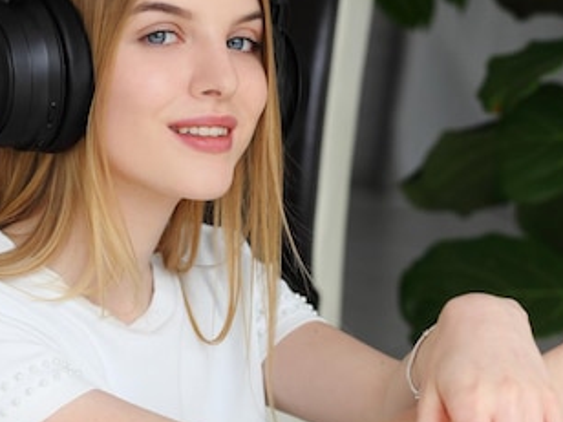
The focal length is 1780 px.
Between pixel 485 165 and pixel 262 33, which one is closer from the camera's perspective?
pixel 262 33

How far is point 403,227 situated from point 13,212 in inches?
145

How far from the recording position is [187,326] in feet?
4.31

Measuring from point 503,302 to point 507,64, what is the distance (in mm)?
1089

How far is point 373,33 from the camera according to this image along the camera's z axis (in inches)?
211

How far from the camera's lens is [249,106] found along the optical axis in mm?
1242

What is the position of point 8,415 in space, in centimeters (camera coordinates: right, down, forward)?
(-16, 12, 107)

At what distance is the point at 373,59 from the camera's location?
536 cm

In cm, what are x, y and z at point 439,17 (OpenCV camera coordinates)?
(47, -58, 530)

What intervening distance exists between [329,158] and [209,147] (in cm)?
79

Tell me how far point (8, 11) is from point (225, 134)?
0.57 feet

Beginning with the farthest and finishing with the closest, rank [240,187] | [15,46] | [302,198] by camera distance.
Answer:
1. [302,198]
2. [240,187]
3. [15,46]

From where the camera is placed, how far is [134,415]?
1.08 meters

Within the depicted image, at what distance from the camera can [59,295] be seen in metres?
1.21

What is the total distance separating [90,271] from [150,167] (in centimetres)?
8

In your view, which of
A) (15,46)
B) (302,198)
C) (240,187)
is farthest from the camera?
(302,198)

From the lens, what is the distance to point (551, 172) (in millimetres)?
2056

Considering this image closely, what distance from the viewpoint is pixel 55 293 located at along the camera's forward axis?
1.21 meters

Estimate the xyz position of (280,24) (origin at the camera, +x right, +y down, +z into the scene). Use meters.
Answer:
(0.00, -0.14, 1.30)

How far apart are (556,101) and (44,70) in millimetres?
1091

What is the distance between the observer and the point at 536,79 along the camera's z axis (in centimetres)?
205

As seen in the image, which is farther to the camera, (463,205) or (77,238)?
(463,205)

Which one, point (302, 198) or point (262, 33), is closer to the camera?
point (262, 33)
